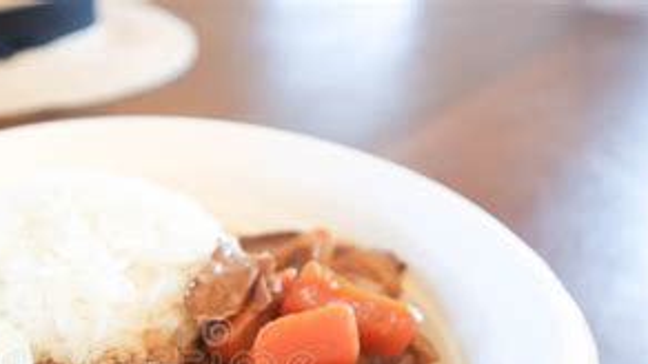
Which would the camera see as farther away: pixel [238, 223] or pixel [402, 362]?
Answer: Pixel [238, 223]
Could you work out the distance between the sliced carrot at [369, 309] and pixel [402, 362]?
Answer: About 0.6 inches
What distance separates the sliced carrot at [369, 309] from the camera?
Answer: About 14.1 inches
